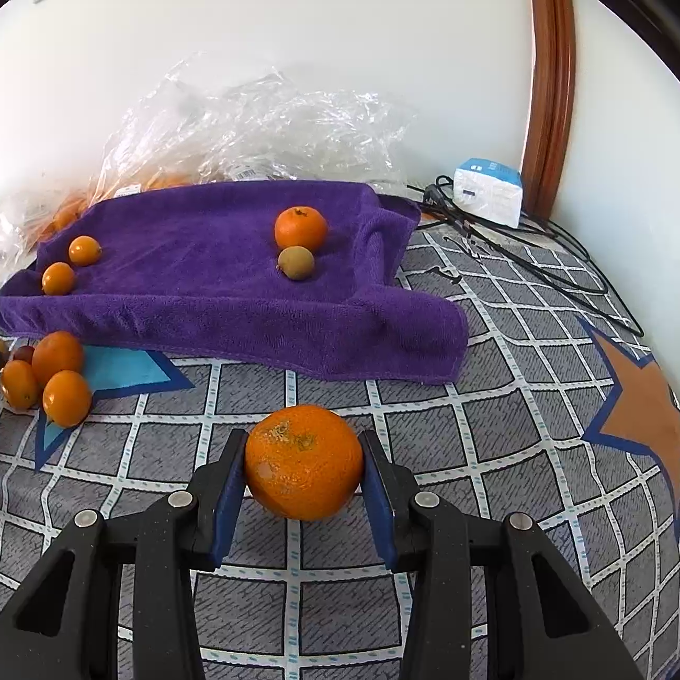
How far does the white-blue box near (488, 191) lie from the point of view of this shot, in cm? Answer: About 29.7 centimeters
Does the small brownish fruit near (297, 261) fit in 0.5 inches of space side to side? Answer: No
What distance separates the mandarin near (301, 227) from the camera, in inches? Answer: About 8.9 inches
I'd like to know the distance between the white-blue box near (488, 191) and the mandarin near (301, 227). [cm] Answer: About 25.0 centimeters
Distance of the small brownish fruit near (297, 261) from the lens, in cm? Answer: About 21.3 centimeters
